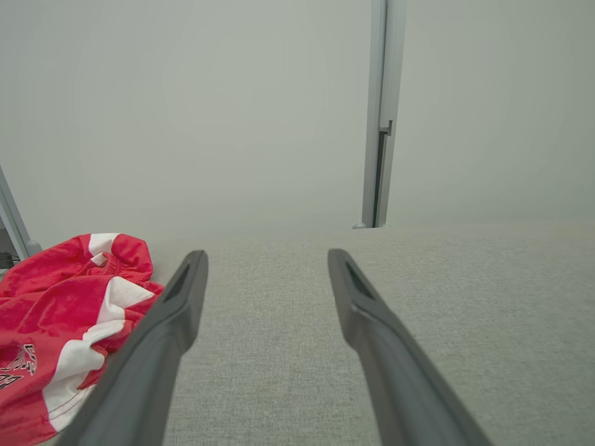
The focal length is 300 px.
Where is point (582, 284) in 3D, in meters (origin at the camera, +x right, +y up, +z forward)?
(0.301, -0.065, 0.327)

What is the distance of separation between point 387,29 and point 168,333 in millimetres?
776

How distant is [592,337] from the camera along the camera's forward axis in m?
0.256

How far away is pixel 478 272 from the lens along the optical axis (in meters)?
0.356

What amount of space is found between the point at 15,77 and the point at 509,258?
106.0cm

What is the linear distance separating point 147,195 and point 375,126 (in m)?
0.613

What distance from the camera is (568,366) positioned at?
0.762 feet

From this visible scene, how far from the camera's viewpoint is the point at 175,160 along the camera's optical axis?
30.10 inches

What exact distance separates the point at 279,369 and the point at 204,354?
0.228 ft

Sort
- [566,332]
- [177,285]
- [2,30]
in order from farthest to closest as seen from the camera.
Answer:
1. [2,30]
2. [566,332]
3. [177,285]

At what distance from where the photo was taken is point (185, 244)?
1.596ft

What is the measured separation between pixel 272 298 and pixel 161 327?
0.261 meters

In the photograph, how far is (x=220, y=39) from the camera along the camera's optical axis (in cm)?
66.7

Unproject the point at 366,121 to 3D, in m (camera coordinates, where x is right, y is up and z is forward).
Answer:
(0.163, 0.240, 0.745)

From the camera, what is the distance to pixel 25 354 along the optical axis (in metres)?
0.227

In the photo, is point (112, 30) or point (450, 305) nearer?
point (450, 305)

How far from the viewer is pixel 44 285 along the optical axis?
334 mm

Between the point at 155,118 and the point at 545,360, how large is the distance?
0.813 metres

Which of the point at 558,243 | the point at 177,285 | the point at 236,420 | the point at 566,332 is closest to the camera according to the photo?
the point at 177,285

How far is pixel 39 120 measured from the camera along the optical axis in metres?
0.711

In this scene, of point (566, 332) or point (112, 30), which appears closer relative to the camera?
point (566, 332)

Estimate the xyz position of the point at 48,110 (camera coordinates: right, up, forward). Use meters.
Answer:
(-0.615, 0.281, 0.703)

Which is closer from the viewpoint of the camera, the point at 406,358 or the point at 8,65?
the point at 406,358
